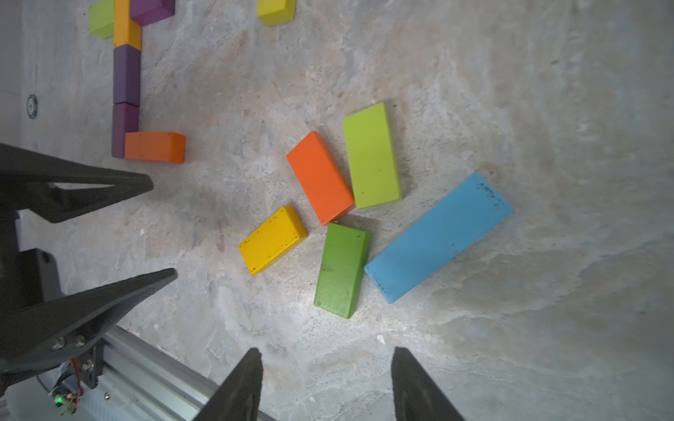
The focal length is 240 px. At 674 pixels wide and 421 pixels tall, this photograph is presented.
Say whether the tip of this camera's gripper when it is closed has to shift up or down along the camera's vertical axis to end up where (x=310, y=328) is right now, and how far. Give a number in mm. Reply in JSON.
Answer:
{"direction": "down", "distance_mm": 33}

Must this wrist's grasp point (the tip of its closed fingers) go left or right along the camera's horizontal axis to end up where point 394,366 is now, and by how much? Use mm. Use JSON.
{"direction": "right", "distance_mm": 26}

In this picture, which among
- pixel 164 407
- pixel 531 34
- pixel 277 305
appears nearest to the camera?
pixel 531 34

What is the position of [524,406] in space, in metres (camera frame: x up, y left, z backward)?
(-0.102, -0.118, -0.140)

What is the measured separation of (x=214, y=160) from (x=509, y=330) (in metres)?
0.27

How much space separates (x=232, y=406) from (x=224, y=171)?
8.25 inches

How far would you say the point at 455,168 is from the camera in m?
0.15

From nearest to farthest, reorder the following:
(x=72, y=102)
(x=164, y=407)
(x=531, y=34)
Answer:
(x=531, y=34) → (x=164, y=407) → (x=72, y=102)

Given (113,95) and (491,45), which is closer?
(491,45)

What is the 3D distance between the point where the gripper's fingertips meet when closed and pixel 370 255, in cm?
9.1

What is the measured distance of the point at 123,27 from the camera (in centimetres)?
27.7

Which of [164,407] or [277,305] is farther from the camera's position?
[164,407]

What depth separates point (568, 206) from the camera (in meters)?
0.13

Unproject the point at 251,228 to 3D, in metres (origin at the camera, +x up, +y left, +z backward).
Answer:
(-0.005, 0.072, -0.224)

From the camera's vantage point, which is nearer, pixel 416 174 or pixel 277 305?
pixel 416 174

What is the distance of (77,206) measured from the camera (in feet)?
0.57

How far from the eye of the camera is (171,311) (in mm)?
279

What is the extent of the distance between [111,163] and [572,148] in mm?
478

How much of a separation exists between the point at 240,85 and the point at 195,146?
3.16 inches

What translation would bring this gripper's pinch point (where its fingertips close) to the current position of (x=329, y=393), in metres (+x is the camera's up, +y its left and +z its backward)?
(-0.080, -0.001, -0.100)

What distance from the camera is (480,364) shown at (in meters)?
0.15

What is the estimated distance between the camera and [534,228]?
136mm

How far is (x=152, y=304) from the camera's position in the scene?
294 mm

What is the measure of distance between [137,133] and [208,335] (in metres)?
0.23

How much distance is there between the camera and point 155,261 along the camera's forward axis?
28.9 centimetres

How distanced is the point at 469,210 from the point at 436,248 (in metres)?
0.03

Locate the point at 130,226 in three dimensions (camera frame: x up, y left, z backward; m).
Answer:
(-0.004, 0.258, -0.310)
